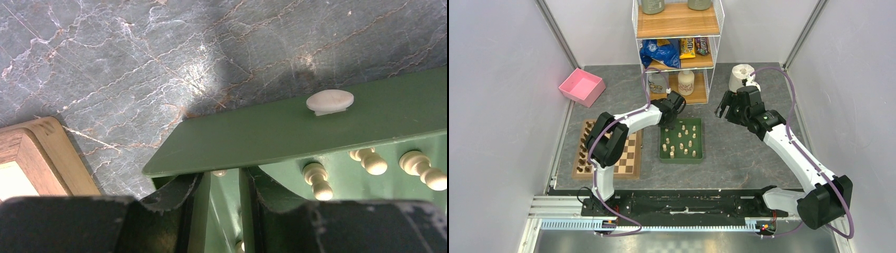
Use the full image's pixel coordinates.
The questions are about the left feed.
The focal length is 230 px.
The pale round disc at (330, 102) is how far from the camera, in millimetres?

From where the picture was taken, the pale round disc at (330, 102) is about 109 millimetres away.

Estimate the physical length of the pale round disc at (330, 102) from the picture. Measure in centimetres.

Taking its longest dimension, the pale round disc at (330, 102) measures about 2 centimetres.

